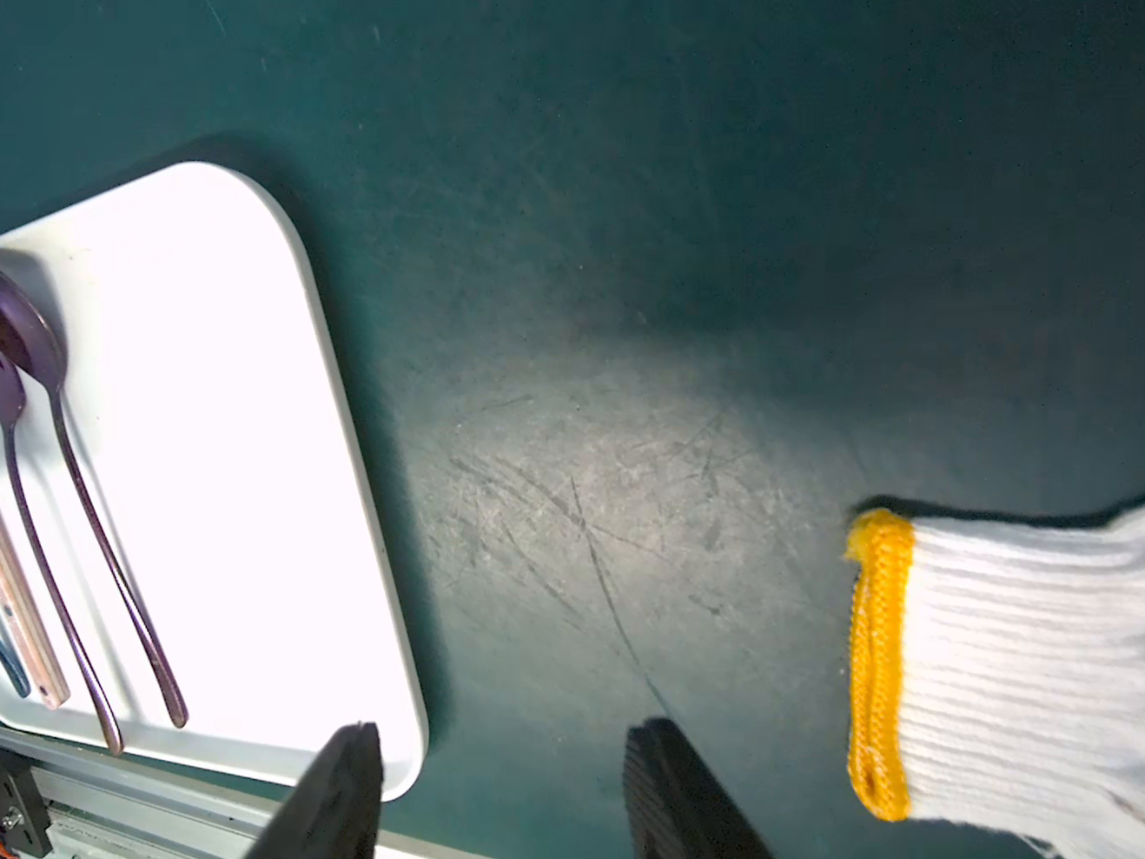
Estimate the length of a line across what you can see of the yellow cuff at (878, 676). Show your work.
Physical span: about 7.8 cm
Edges: (876, 815), (881, 509)
Apparent span = sqrt((881 - 876)^2 + (815 - 509)^2) = 306 px
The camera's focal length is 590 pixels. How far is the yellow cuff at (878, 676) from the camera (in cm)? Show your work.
Depth = focal length * physical span / apparent span = 590 * 7.8 / 306 = 15.0 cm
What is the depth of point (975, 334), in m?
0.127
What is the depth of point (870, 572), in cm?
14.2
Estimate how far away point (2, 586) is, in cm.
29.6
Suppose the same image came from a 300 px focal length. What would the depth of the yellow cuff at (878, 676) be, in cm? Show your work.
Depth = focal length * physical span / apparent span = 300 * 7.8 / 306 = 7.6 cm
